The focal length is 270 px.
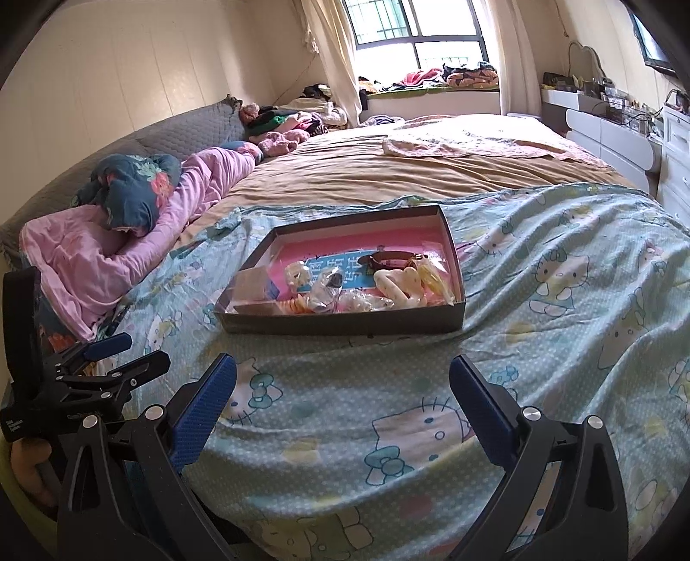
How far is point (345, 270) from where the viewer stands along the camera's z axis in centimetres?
37.4

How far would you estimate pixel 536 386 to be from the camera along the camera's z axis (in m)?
0.167

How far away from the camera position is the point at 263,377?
0.260m

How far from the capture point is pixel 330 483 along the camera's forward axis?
161mm

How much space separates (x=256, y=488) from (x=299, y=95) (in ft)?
10.425

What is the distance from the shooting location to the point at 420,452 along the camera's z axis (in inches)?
6.45

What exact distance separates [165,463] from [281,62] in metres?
3.367

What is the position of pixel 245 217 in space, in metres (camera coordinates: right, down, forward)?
(-0.274, -0.188, 0.696)

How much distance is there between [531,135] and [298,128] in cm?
167.9

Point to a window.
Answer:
[413,30]

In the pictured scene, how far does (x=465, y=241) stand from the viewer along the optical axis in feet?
1.165

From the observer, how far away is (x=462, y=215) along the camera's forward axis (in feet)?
1.327

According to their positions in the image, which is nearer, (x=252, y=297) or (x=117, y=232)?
(x=252, y=297)

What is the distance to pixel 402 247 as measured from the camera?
1.268 feet

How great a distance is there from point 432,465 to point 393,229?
36.0 cm

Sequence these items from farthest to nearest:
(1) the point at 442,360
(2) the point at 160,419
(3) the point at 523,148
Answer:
1. (3) the point at 523,148
2. (1) the point at 442,360
3. (2) the point at 160,419

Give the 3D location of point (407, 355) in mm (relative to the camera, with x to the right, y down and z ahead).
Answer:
(62, 68, 242)

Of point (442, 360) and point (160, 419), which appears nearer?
point (160, 419)
